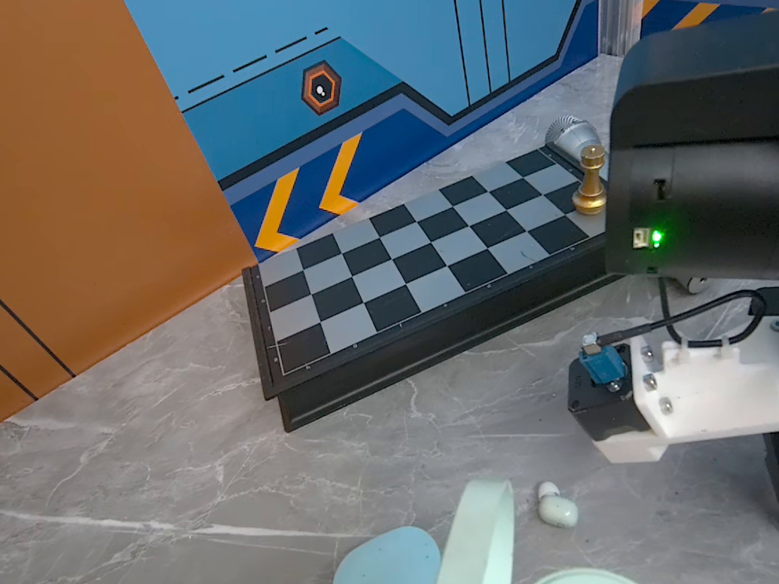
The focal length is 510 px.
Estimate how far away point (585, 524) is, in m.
0.287
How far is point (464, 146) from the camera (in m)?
0.611
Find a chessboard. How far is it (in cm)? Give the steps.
Position in the image: (381, 298)
Opposite edges: (257, 354), (574, 208)
Apparent size = sqrt((574 - 257)**2 + (354 - 208)**2) = 349 px
Actual size ~ 27.5 cm
Distance = focal length * actual size / apparent size = 510 * 27.5 / 349 = 40.2 cm
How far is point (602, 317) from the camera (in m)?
0.386
